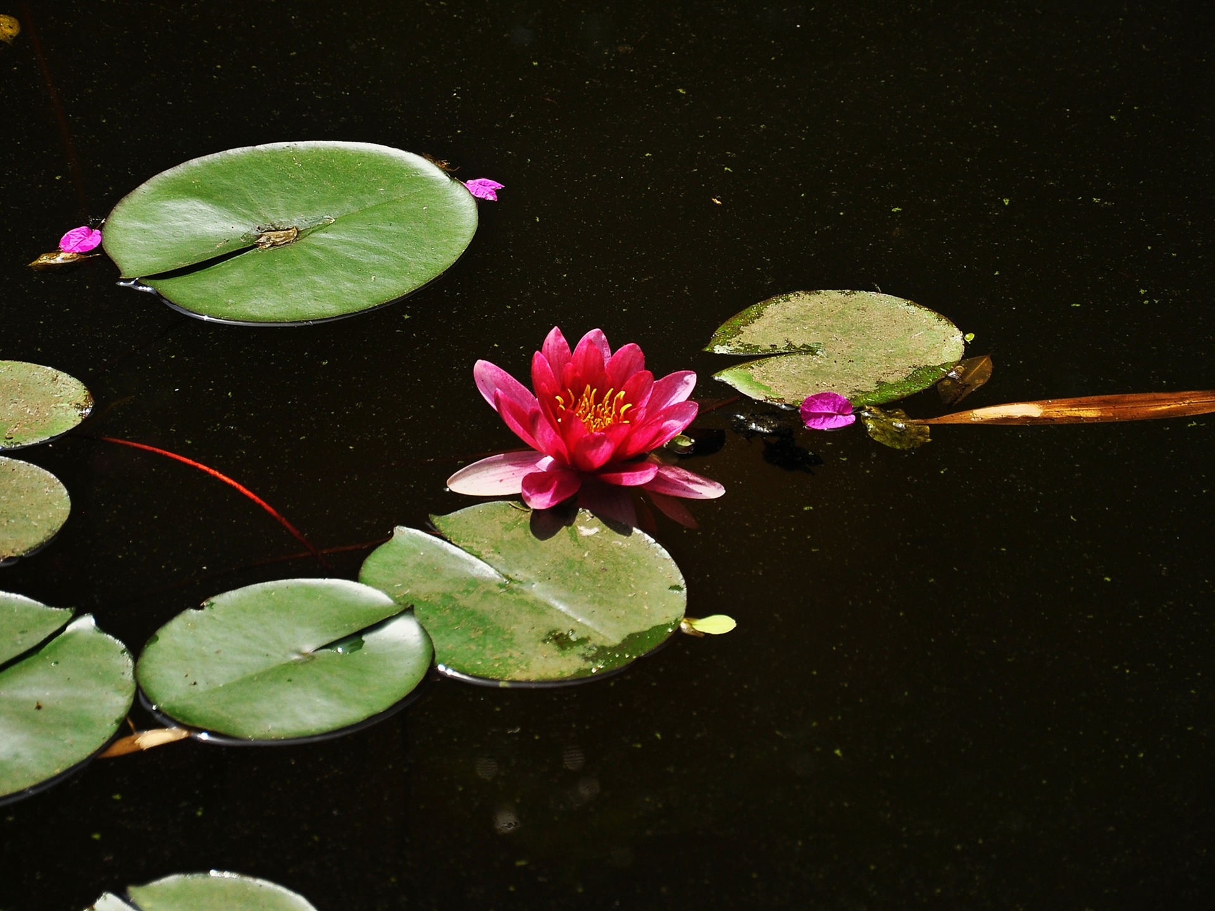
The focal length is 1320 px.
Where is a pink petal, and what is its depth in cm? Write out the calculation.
Pixel: (496, 474)
Edges: (448, 487), (543, 459)
Size in pixels = √((543 − 448)² + (487 − 459)²) = 99 px
Physical size ≈ 4.5 cm
Distance = focal length × physical size / size in pixels = 1320 × 4.5 / 99 = 60.0 cm
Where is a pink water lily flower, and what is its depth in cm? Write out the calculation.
Pixel: (586, 427)
Edges: (447, 479), (695, 415)
Size in pixels = √((695 − 447)² + (479 − 415)²) = 256 px
Physical size ≈ 11.7 cm
Distance = focal length × physical size / size in pixels = 1320 × 11.7 / 256 = 60.3 cm
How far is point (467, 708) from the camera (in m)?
0.533
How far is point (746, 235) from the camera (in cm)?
73.9
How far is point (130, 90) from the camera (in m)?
0.815
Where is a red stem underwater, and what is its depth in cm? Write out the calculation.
Pixel: (228, 483)
Edges: (95, 436), (328, 562)
Size in pixels = √((328 − 95)² + (562 − 436)²) = 265 px
Physical size ≈ 11.7 cm
Distance = focal length × physical size / size in pixels = 1320 × 11.7 / 265 = 58.3 cm
